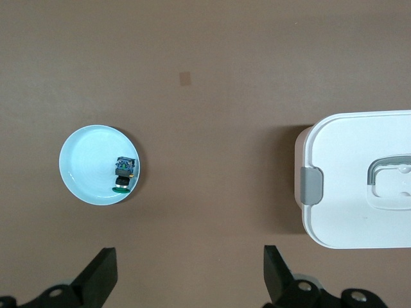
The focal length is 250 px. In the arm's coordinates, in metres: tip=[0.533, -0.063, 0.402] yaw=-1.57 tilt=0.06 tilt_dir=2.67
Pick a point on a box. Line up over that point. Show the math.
Box: at (359, 186)
Going straight down, the gripper lands at: (207, 158)
Offset right in the image ≈ 0.260 m
Offset up in the image ≈ -0.029 m
Image right, in the arm's axes = (cos(yaw), sin(yaw)) = (cos(-1.57), sin(-1.57)) = (0.001, -1.000)
Image up, in the arm's axes = (-sin(yaw), cos(yaw)) = (1.000, 0.001)
Move = offset right × image right + offset up × image up = 0.260 × (0.001, -1.000) + (-0.029) × (1.000, 0.001) = (-0.029, -0.260) m
Target = tip + move = (0.533, -0.063) + (-0.029, -0.260) = (0.504, -0.323) m
Distance to move = √((-0.029)² + (-0.260)²) = 0.262 m
Lined up before moving (within 0.02 m)? 0.262 ≥ 0.02, so no
